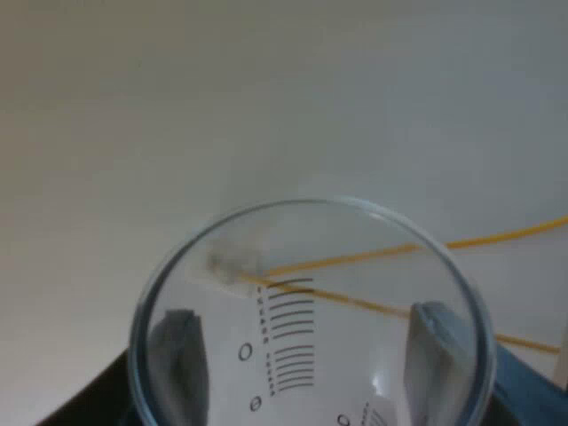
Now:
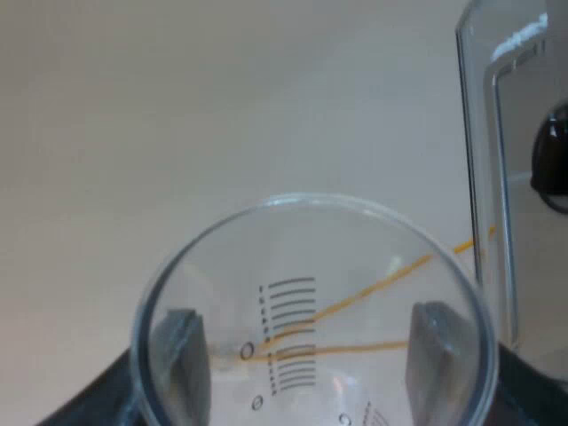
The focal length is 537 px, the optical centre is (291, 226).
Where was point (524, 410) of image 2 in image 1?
on the gripper
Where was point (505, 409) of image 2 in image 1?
on the gripper
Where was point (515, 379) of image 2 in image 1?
on the gripper
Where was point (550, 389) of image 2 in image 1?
on the gripper
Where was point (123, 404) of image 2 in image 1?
on the gripper
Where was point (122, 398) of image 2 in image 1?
on the gripper
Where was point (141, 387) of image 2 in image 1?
on the gripper
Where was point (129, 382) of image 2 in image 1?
on the gripper
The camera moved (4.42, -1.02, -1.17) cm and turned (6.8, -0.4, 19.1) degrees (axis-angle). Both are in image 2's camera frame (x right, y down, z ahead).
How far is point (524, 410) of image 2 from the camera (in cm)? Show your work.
Match in image 1: it moves with the camera, so can't triangulate
Estimated depth ≈ 7.3 cm
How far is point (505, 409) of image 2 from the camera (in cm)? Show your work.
Match in image 1: it moves with the camera, so can't triangulate
Estimated depth ≈ 7.4 cm
